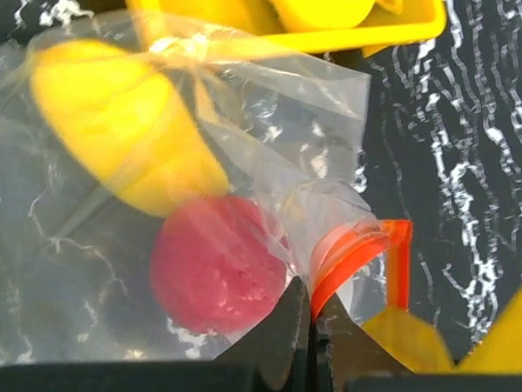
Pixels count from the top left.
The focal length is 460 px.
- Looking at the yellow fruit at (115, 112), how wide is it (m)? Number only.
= 0.063
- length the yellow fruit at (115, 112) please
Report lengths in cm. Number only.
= 10.4
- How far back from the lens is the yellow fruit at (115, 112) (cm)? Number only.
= 23.3
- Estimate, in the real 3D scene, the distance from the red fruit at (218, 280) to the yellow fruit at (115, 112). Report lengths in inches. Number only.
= 4.0
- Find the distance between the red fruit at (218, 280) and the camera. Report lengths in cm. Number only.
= 23.2
